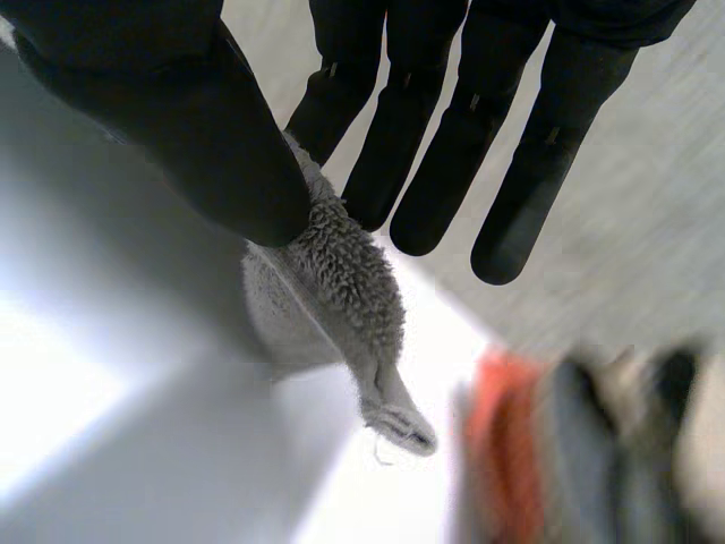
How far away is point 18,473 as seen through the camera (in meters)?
0.160

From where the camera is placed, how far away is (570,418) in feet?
0.812

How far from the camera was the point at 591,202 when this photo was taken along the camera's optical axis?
1.659 ft

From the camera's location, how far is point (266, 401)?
25.5 cm

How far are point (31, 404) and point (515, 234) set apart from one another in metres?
0.197

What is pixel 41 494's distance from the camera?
0.522 feet

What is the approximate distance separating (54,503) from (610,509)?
23.7cm

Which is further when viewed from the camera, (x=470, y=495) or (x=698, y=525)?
(x=470, y=495)

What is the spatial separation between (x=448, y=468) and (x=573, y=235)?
1.092 ft

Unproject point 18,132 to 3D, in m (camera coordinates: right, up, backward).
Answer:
(-0.232, 0.093, -0.301)

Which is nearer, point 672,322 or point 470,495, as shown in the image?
point 470,495

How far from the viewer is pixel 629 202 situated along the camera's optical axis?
1.618 ft

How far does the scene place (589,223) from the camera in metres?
0.515

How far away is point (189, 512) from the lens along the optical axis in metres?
0.189

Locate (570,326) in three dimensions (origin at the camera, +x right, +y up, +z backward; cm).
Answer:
(26.7, -7.4, -55.9)

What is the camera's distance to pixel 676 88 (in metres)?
0.438

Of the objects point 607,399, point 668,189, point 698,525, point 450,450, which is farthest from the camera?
point 668,189

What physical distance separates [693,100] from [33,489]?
588 millimetres

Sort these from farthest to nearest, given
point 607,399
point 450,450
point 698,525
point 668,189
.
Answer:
point 668,189, point 450,450, point 607,399, point 698,525

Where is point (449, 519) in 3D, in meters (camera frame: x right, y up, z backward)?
(0.058, -0.160, -0.283)

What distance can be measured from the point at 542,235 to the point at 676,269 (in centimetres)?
14.9

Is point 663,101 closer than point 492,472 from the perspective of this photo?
No

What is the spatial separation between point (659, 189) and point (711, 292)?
134 mm
